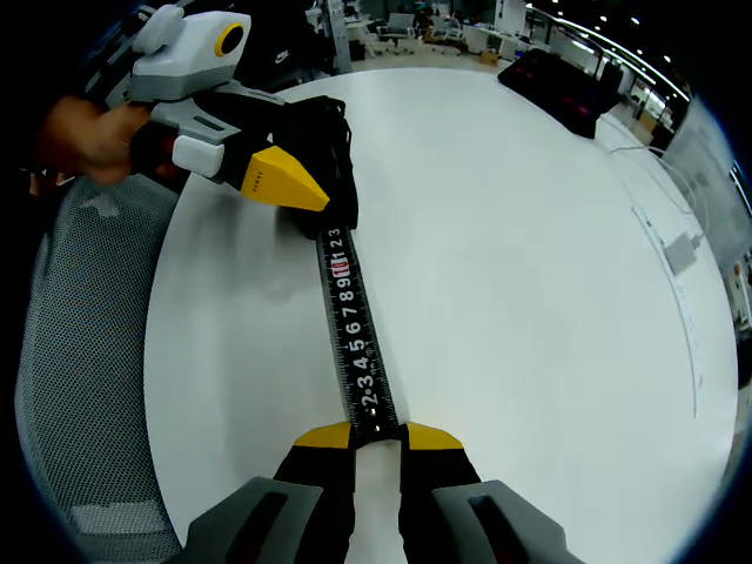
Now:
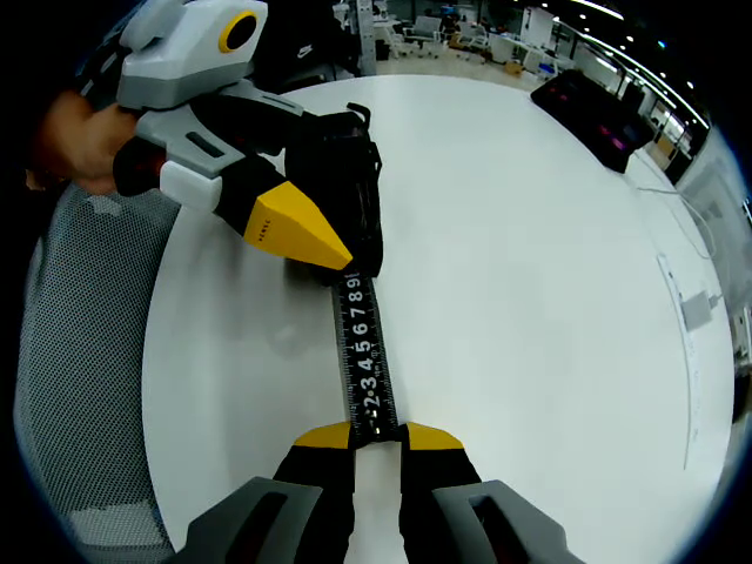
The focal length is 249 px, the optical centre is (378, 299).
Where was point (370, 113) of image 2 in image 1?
[345, 105]
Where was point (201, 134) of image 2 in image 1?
[205, 117]
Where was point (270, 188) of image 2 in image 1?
[262, 149]
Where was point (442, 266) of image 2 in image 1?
[414, 218]
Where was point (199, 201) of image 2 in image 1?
[206, 163]
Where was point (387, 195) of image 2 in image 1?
[363, 168]
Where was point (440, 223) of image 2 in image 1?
[411, 186]
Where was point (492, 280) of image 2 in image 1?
[462, 227]
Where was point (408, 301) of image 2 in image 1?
[385, 248]
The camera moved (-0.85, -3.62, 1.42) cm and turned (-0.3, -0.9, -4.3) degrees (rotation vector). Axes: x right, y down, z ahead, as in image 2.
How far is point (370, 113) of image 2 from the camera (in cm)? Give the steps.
Match in image 1: (345, 105)
Lens distortion: too large to triangulate
Depth by eye ≈ 25.0 cm
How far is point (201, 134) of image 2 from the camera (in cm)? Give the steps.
Match in image 1: (205, 117)
Lens distortion: too large to triangulate
Depth by eye ≈ 7.9 cm
